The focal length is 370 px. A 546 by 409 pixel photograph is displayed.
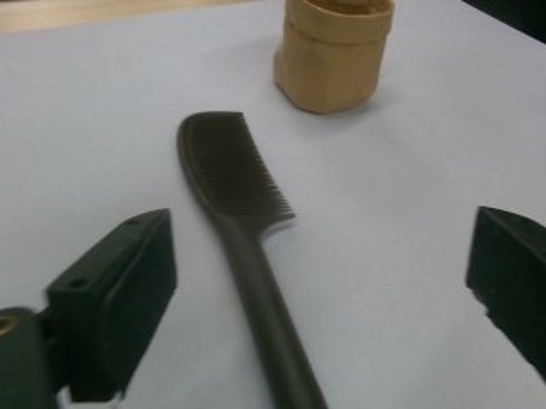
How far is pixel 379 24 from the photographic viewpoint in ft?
0.80

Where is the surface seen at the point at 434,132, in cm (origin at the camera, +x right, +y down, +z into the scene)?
(13.4, -6.0, 30.3)

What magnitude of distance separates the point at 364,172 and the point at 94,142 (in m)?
0.18

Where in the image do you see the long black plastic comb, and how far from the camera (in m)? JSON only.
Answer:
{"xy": [239, 230], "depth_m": 0.197}

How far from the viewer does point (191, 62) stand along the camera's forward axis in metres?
0.31

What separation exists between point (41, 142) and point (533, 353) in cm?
25.4

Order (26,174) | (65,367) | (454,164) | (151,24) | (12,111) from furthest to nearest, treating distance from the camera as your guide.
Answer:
(151,24) → (454,164) → (12,111) → (26,174) → (65,367)

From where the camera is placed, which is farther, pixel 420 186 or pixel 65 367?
pixel 420 186

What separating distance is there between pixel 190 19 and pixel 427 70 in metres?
0.24

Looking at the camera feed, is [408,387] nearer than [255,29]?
Yes

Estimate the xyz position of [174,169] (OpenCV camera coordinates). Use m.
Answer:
(-0.060, -0.021, 0.230)

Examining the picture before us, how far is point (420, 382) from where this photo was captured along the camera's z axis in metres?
0.17

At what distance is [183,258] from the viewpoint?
191 millimetres

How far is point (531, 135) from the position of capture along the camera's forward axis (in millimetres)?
326

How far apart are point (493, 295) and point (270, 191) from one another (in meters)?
0.16

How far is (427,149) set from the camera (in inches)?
11.29

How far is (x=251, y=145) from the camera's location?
25.3 centimetres

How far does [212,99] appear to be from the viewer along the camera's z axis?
281 millimetres
